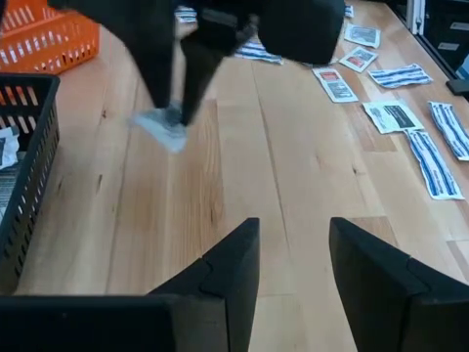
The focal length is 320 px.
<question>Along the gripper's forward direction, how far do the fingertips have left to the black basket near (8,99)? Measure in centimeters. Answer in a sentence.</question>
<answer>The forward offset of the black basket near (8,99) from the gripper's fingertips along the tool axis is 13.9 cm.</answer>
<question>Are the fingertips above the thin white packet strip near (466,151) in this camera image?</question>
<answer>No.</answer>
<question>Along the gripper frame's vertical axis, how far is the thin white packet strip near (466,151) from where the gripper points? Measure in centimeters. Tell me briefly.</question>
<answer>It's 3.2 cm down.</answer>
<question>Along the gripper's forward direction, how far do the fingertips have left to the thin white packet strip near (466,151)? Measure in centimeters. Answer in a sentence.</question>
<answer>The forward offset of the thin white packet strip near (466,151) from the gripper's fingertips along the tool axis is 23.1 cm.</answer>
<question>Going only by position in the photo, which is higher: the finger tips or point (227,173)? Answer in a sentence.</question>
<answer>Point (227,173) is higher in the photo.</answer>
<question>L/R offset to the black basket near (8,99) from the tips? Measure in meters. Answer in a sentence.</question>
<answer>In the left-right direction, the black basket near (8,99) is displaced from the claw by 0.201 m left.</answer>
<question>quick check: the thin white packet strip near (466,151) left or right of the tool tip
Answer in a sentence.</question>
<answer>The lateral correction needed for the thin white packet strip near (466,151) is to the right.</answer>
